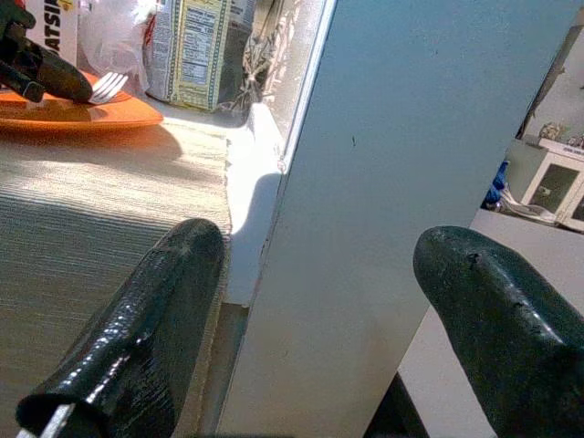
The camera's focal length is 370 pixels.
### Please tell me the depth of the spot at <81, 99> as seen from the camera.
About 28.3cm

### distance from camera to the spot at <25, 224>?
About 15.4cm

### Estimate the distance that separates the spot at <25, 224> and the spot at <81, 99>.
About 16.7cm

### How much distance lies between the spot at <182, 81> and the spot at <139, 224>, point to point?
About 35.6cm

